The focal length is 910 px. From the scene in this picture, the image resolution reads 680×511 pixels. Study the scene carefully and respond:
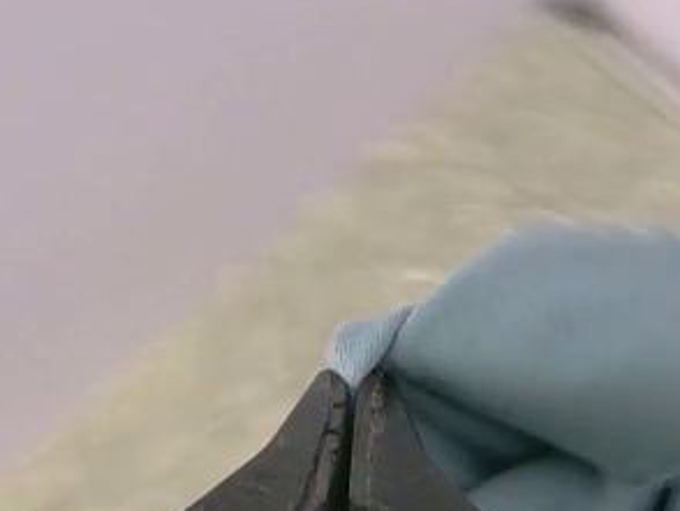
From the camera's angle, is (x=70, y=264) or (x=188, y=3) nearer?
(x=188, y=3)

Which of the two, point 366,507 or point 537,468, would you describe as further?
point 537,468

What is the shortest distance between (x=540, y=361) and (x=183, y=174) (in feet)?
1.930

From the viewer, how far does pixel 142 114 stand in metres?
0.666

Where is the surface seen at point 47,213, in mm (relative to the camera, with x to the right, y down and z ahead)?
(-215, -30, 684)

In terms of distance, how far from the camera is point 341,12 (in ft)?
2.229

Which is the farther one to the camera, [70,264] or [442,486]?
[70,264]

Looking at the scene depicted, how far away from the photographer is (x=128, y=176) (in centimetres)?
69.3

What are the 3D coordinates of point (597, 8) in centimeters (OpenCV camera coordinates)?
(20.4, -19.6, 71.3)

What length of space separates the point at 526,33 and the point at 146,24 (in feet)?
0.980

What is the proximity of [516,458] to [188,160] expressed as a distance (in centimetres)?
57.6

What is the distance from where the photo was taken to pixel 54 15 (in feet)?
1.968

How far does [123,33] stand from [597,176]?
338 mm

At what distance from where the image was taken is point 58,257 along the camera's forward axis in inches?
27.99

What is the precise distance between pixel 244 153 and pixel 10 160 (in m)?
0.171

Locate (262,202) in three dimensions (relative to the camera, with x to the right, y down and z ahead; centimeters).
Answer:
(-6.3, -4.3, 75.5)

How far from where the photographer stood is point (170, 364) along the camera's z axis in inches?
30.08

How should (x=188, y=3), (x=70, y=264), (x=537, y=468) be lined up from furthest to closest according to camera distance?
(x=70, y=264) > (x=188, y=3) > (x=537, y=468)

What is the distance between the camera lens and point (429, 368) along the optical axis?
14.5cm

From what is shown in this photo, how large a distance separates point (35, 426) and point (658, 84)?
586 millimetres

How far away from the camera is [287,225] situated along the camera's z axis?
76.7cm

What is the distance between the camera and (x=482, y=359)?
0.146 meters

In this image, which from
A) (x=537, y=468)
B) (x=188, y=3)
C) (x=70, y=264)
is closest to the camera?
(x=537, y=468)
